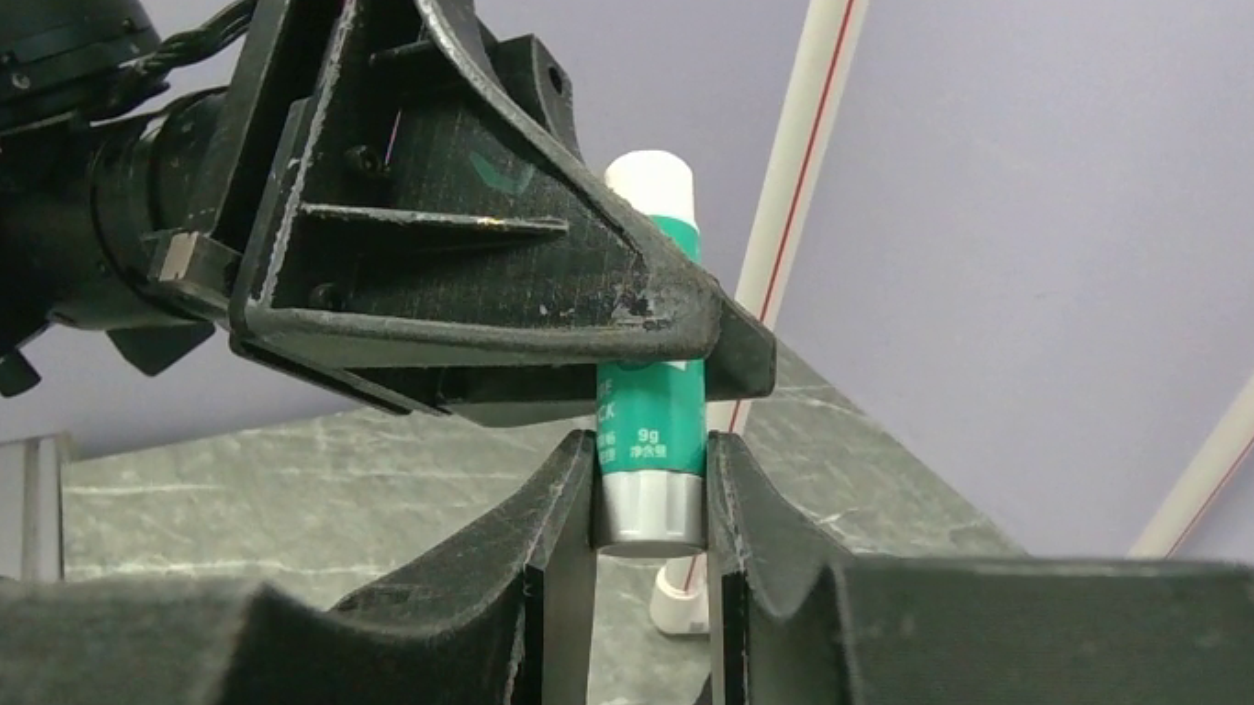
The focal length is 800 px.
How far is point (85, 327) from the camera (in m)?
0.21
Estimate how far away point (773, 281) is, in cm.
41.8
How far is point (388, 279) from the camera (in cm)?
15.0
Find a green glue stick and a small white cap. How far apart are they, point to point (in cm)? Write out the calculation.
Green glue stick: at (650, 395), depth ≈ 13.3 cm
Small white cap: at (645, 175), depth ≈ 15.1 cm
Gap across the image ≈ 4.1 cm
Depth gap = 15.1 − 13.3 = 1.8 cm
Total distance = √(gap across the image² + depth gap²) = √(4.1² + 1.8²) = 4.5 cm
